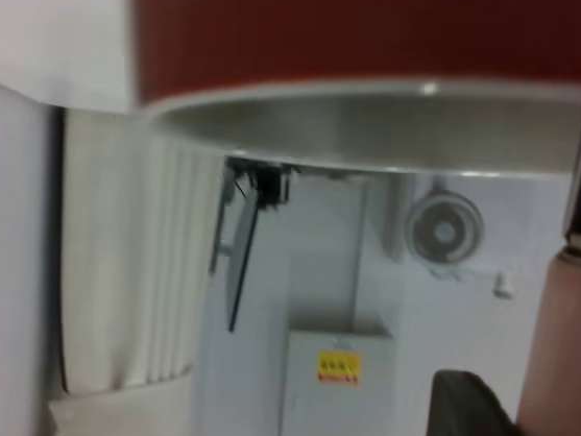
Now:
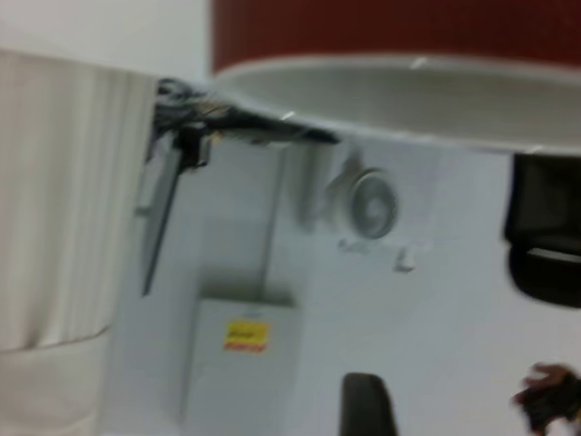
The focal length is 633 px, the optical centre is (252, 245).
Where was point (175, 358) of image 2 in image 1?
[267, 393]
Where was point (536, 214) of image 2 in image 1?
out of view
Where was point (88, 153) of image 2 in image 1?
[162, 198]
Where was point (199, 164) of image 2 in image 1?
[280, 200]
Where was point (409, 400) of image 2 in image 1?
hidden
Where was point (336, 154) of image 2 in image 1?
[419, 184]
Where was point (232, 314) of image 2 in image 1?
[322, 347]
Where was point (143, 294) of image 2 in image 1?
[229, 330]
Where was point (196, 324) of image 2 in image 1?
[286, 359]
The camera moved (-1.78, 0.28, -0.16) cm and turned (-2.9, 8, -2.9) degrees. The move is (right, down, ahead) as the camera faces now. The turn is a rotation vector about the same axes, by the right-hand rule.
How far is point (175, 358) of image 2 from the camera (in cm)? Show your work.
Match in image 1: (267, 393)
Lens distortion: small
With the camera's turn undone = (267, 393) rotated by (2.9, -8, 2.9) degrees = (172, 359)
Shift in x = 172 − 175 = -3 px, too small to triangulate
Depth by eye ≈ 301.7 cm
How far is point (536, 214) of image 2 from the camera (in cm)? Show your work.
Match in image 1: out of view, so can't triangulate
Depth by eye ≈ 224.6 cm
